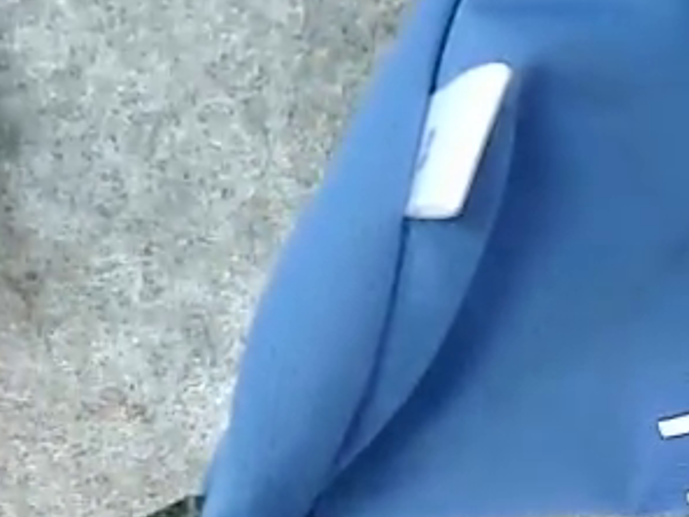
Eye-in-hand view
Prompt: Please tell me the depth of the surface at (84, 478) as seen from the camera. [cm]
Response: 19.4 cm

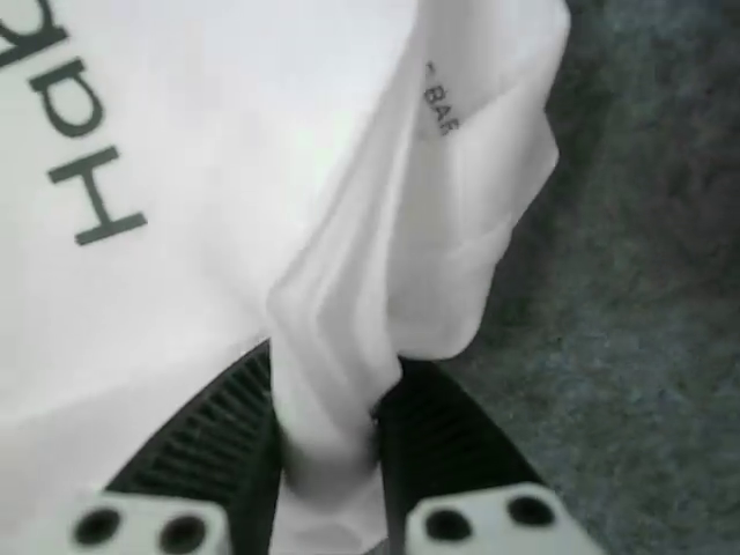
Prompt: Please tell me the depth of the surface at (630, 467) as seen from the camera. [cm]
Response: 13.5 cm

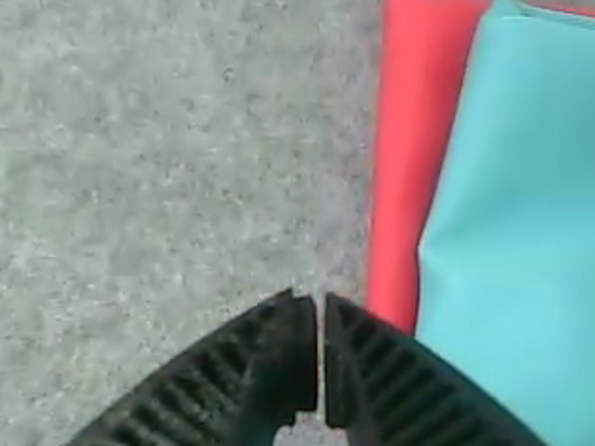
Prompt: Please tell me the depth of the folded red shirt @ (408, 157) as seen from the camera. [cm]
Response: 23.3 cm

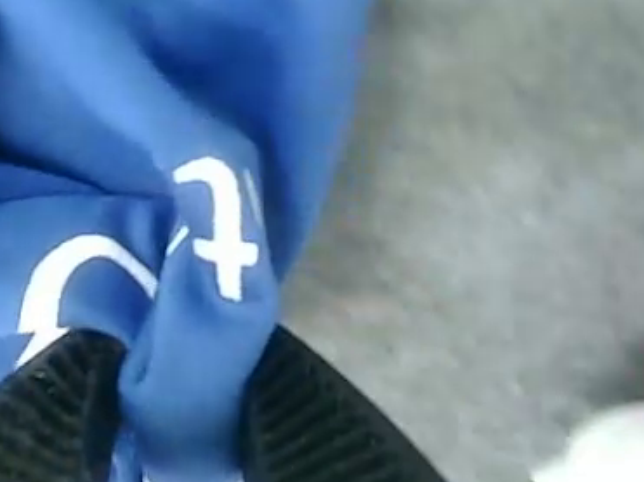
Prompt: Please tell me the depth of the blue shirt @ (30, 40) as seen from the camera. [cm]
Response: 11.6 cm

